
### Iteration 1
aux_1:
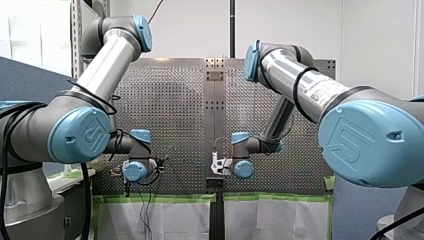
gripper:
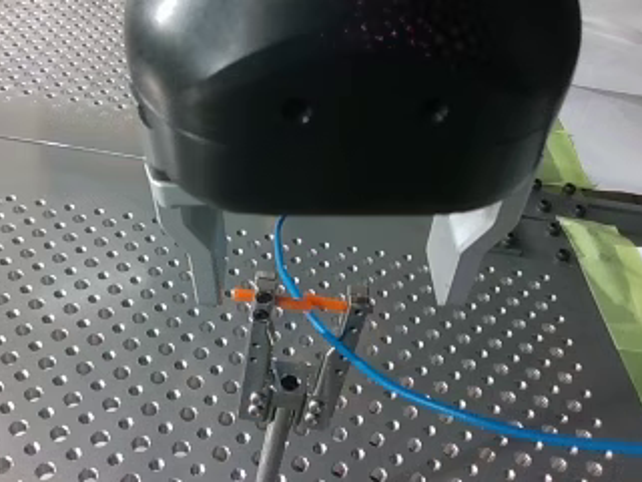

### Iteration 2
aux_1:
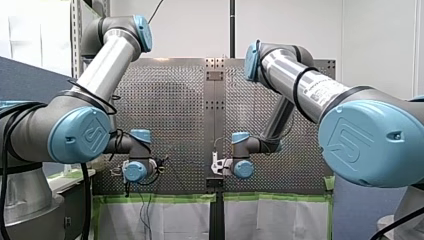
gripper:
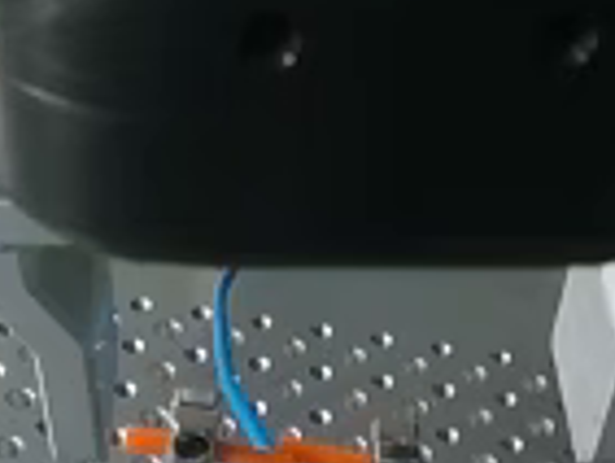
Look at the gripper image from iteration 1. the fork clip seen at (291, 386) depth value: 20 cm
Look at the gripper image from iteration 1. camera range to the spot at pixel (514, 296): 43 cm
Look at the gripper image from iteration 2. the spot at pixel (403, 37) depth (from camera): 8 cm
